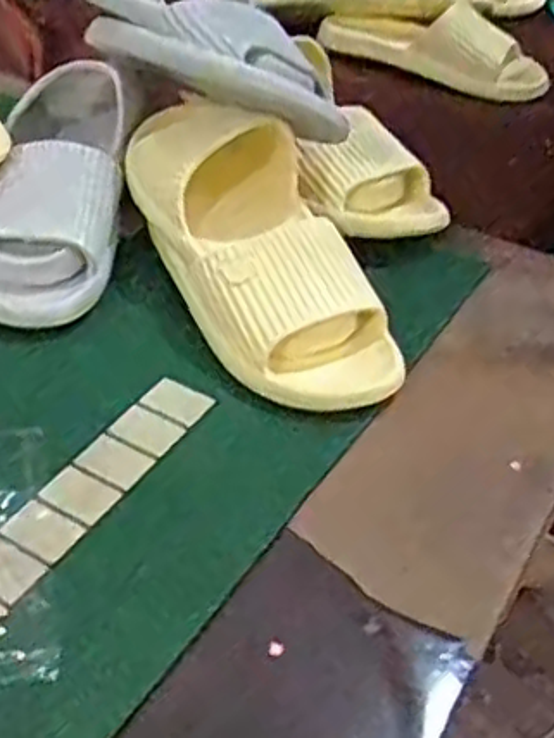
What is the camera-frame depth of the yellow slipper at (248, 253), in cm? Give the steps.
Edges: (187, 96), (352, 410)
True size parallel to the image plane ≈ 23.1 cm
Apparent size = sqrt((352 - 187)^2 + (410 - 96)^2) = 355 px
Focal length ≈ 960 px
Depth = focal length * true size / apparent size = 960 * 23.1 / 355 = 62.5 cm
